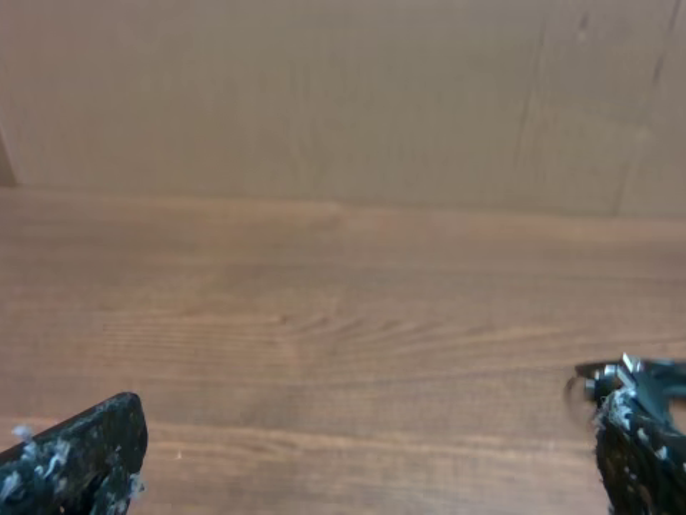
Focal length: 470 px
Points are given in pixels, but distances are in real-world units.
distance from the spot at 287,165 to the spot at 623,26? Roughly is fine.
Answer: 43 centimeters
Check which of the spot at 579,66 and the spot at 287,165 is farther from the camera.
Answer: The spot at 287,165
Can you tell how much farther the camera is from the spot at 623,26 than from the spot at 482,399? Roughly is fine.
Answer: 17 centimeters
